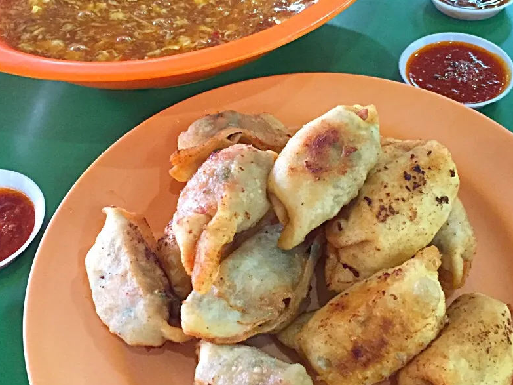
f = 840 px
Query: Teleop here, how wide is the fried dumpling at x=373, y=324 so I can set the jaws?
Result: ~4.0 centimeters
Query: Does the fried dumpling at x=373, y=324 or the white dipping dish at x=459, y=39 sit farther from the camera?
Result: the white dipping dish
